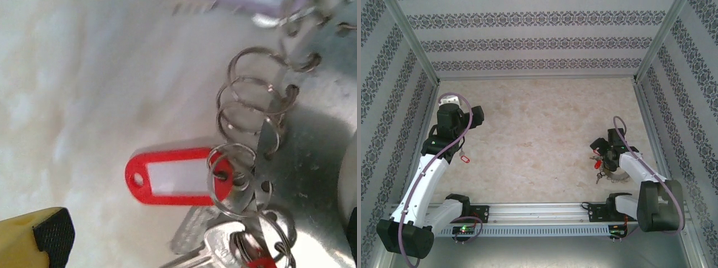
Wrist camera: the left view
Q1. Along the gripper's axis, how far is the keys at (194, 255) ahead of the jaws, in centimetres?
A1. 1.3 centimetres from the fingertips.

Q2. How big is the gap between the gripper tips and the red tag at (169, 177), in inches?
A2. 1.2 inches from the fingertips.

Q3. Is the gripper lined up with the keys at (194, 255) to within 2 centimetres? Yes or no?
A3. no

